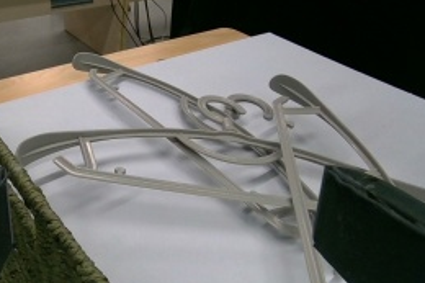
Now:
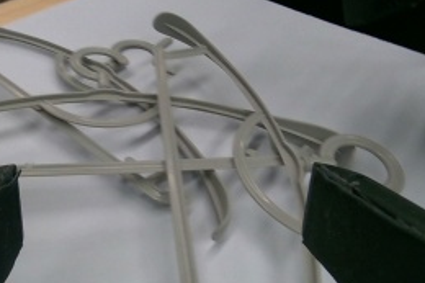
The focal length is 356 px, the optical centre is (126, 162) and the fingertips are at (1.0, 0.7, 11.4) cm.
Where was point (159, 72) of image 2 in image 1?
[280, 124]
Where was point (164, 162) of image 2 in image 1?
[290, 199]
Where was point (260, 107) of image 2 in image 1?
[375, 166]
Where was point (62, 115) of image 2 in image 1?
[196, 147]
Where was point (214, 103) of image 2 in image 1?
[327, 157]
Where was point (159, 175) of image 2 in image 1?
[283, 210]
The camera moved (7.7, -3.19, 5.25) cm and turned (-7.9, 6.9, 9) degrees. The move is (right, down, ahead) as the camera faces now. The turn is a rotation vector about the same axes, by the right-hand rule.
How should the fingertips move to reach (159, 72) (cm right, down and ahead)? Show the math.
In image 1: (280, 124)
Lens distortion: small
Corrected for the turn = (280, 124) rotated by (7.9, -6.9, -9) degrees = (224, 56)
Disparity in x = 224 - 159 = 65 px
Pixels from centre = 224 - 126 = 98 px
Depth = (focal length * move right - pixels from centre * move ahead) / disparity = (356 * 7.7 - 98 * 5.25) / 65 = (2741.2 - 514.5) / 65 = 2226.7 / 65 = 34.3 cm
Right of the camera = (x - centre x) * depth / focal length = (159 - 126) * 34.3 / 356 = 3.2 cm
Down from the camera = (y - centre y) * depth / focal length = (72 - 162) * 34.3 / 356 = -8.7 cm
Offset = (right, down, depth) - fingertips = (3.2, -8.7, 34.3) - (1.0, 0.7, 11.4) = (2.2, -9.4, 22.9) cm
Between the fingers? no
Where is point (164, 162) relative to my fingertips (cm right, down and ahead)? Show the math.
In image 1: (290, 199)
Lens distortion: small
Corrected for the turn = (290, 199) rotated by (7.9, -6.9, -9) degrees = (240, 128)
Disparity in x = 240 - 164 = 76 px
Pixels from centre = 240 - 126 = 114 px
Depth = (focal length * move right - pixels from centre * move ahead) / disparity = (356 * 7.7 - 114 * 5.25) / 76 = (2741.2 - 598.5) / 76 = 2142.7 / 76 = 28.2 cm
Right of the camera = (x - centre x) * depth / focal length = (164 - 126) * 28.2 / 356 = 3.0 cm
Down from the camera = (y - centre y) * depth / focal length = (162 - 162) * 28.2 / 356 = 0.0 cm
Offset = (right, down, depth) - fingertips = (3.0, 0.0, 28.2) - (1.0, 0.7, 11.4) = (2.0, -0.7, 16.8) cm
Between the fingers? no
